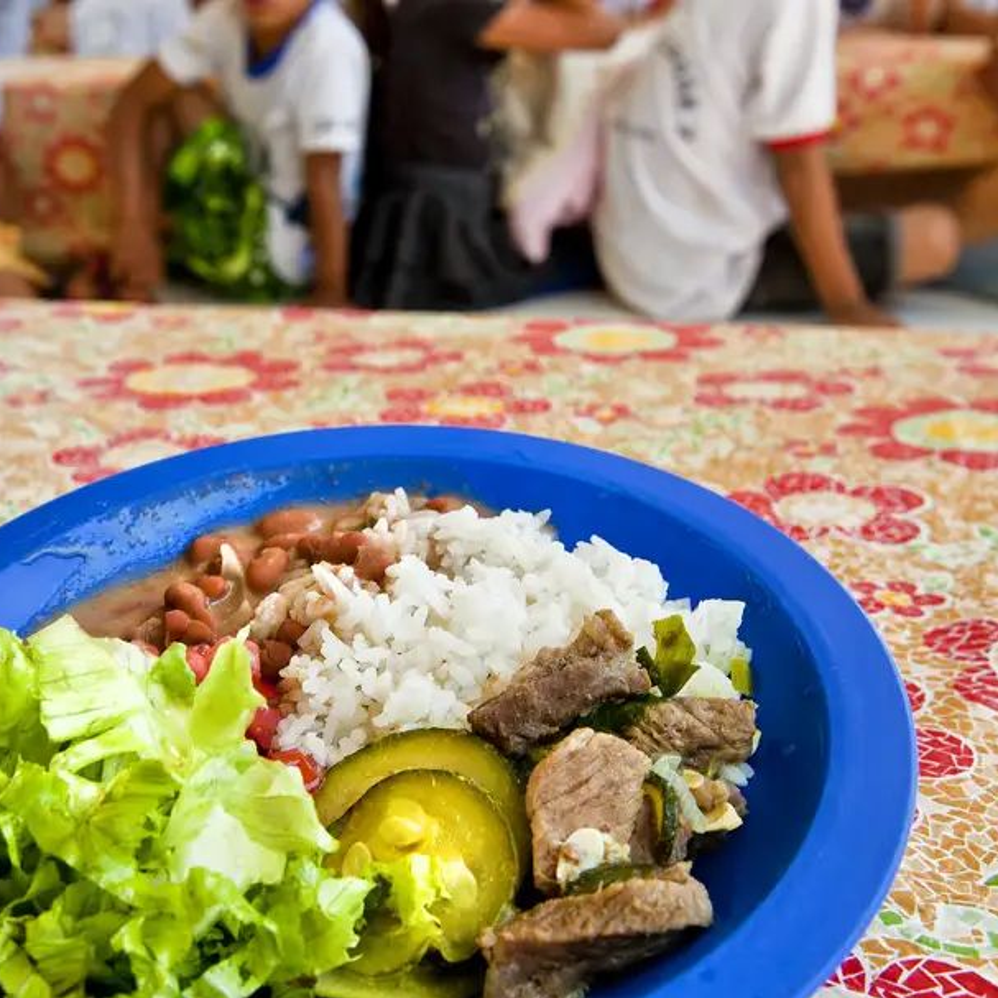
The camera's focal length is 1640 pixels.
Q1. Range to the food on plate at (403,745)?
A1. 325 mm

Q2. How long is the white rice at (462,622) in actual size?
A2. 115 mm

